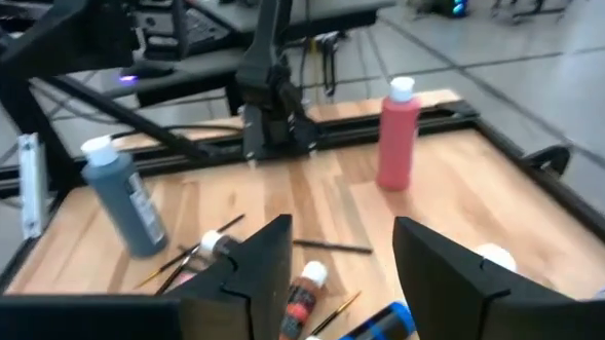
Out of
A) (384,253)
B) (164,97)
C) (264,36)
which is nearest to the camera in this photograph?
(384,253)

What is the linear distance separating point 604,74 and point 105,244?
3.60 m

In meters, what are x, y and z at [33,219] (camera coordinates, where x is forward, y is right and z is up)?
(0.487, -0.386, -0.071)

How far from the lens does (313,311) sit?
35.5 cm

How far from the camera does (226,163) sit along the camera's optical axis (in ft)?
1.94

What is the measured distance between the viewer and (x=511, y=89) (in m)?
2.57

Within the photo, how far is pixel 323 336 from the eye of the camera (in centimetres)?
33.3

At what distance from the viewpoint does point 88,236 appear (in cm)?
47.4

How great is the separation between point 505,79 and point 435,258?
3.23 meters

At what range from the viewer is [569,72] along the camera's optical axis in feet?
8.94

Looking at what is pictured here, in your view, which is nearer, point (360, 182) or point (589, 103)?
point (360, 182)

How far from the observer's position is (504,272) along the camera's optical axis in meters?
0.07

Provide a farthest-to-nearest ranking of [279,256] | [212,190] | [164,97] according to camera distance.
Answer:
[164,97] > [212,190] > [279,256]

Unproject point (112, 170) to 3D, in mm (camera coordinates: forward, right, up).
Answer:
(360, -202, 0)

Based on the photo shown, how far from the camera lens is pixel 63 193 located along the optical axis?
0.55m

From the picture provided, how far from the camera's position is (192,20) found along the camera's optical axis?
1.07 metres

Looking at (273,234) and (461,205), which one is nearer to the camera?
(273,234)

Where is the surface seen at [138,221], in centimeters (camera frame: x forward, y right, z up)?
(40.2, -19.6, -6.1)

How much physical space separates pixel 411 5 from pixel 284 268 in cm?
548.8

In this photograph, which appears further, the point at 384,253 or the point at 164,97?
the point at 164,97

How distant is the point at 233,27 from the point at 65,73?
722mm

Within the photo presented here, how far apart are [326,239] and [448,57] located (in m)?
3.32

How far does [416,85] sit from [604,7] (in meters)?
3.35
